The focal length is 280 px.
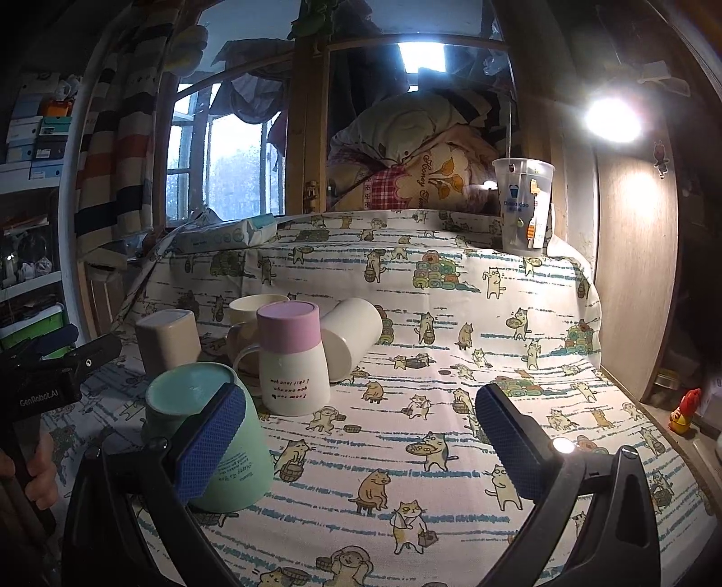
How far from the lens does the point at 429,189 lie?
0.567m

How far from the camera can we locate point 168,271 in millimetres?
518

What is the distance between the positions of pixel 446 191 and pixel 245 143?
71.87 inches

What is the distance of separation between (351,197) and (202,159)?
3.793 feet

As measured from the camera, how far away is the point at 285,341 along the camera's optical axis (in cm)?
25.1

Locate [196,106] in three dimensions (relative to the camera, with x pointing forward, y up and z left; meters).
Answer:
(1.025, 1.092, 0.903)

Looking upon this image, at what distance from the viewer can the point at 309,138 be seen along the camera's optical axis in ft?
1.821

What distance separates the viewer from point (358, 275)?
1.479ft

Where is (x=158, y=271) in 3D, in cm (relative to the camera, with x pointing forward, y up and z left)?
(50.3, 7.7, 45.9)

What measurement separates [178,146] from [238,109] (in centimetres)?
71.2

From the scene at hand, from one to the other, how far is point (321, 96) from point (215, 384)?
2.151 feet

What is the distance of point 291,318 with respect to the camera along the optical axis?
24.9 cm

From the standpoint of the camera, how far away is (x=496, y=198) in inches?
23.73

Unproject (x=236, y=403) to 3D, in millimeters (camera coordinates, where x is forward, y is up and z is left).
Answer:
(99, -40, 51)

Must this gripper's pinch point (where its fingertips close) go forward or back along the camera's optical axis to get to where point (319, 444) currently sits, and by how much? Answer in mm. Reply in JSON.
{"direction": "forward", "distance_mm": 99}

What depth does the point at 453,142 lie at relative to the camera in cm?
54.7

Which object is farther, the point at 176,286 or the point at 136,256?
the point at 136,256

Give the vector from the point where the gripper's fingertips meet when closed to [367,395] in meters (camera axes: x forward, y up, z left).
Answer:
(0.179, -0.067, -0.005)

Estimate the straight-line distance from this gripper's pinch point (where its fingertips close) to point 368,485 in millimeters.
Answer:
116

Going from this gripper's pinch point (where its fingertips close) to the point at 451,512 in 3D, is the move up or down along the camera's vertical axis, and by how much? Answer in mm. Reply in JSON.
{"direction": "down", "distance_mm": 112}

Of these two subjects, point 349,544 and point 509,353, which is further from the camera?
point 509,353

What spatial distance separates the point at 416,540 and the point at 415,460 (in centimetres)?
8.1

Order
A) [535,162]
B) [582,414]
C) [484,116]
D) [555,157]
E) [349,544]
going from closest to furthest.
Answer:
[349,544] < [582,414] < [535,162] < [555,157] < [484,116]

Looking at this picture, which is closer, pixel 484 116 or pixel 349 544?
pixel 349 544

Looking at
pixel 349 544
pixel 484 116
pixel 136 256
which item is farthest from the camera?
pixel 136 256

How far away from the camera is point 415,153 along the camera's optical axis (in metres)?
0.555

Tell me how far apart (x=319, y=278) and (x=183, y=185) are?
127.4cm
